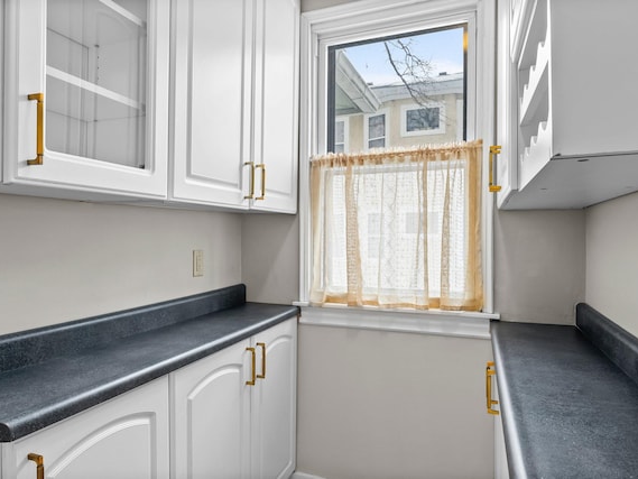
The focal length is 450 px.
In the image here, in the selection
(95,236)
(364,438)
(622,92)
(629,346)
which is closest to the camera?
(622,92)

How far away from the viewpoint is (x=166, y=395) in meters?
1.27

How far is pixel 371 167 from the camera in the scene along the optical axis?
212 centimetres

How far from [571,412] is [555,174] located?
0.54m

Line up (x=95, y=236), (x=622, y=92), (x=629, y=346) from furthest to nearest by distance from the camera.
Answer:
(x=95, y=236) > (x=629, y=346) > (x=622, y=92)

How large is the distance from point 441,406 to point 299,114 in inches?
60.2

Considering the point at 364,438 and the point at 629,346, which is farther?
the point at 364,438

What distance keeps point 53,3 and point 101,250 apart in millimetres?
791

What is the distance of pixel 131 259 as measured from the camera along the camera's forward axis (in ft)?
5.47

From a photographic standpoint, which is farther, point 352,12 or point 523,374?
point 352,12

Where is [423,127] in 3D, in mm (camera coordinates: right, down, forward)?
(497, -535, 2138)

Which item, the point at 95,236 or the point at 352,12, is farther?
the point at 352,12

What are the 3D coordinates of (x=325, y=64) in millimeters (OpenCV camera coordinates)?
(34, -897, 2292)

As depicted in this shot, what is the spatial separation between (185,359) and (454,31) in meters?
1.86

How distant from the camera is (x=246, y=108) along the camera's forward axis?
1.76 metres

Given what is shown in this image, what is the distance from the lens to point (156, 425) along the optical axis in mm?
1221

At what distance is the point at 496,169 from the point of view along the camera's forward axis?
5.63 ft

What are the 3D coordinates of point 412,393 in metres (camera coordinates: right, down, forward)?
(0.42, 0.70, 2.04)

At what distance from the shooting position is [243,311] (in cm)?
210

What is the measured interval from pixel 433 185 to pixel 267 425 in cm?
128

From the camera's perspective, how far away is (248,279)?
2.37 meters

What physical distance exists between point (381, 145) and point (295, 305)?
90 cm

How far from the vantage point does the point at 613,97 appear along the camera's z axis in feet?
1.86
